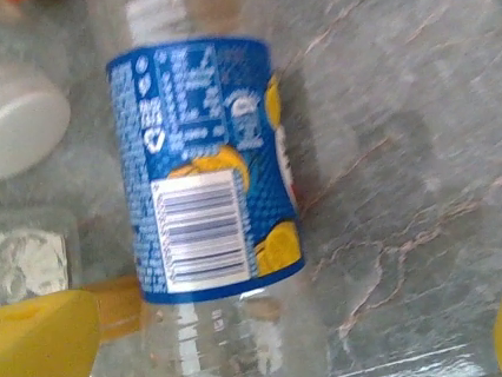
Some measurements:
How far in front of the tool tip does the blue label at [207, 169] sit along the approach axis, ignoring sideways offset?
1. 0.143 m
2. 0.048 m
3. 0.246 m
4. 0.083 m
2.
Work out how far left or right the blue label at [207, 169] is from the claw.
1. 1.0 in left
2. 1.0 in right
1.
